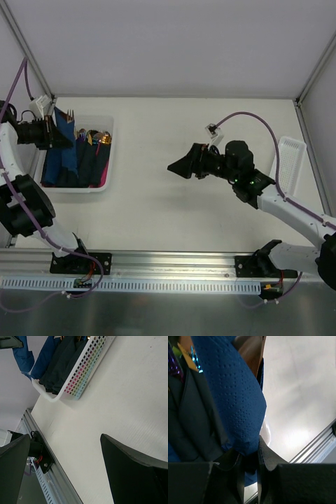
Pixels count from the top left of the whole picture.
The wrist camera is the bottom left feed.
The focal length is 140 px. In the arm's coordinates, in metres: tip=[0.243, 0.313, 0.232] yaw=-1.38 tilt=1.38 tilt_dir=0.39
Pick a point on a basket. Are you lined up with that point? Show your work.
Basket: pixel (83, 374)
Where the gripper would land if lowered straight down: (141, 458)
Gap right in the picture ≈ -0.089 m
Gap up in the picture ≈ 0.246 m
Picture right, in the arm's axes = (cos(yaw), sin(yaw)) = (cos(-1.38), sin(-1.38)) = (0.190, -0.982)
Picture up, in the arm's axes = (-sin(yaw), cos(yaw)) = (0.982, 0.190)
Move = gap right × picture right + gap up × picture up = -0.089 × (0.190, -0.982) + 0.246 × (0.982, 0.190) = (0.225, 0.134) m
Target = tip + move = (0.243, 0.313) + (0.225, 0.134) = (0.468, 0.447) m
Length of the move = √(0.225² + 0.134²) = 0.262 m
Lined up (within 0.02 m)? 0.262 ≥ 0.02, so no
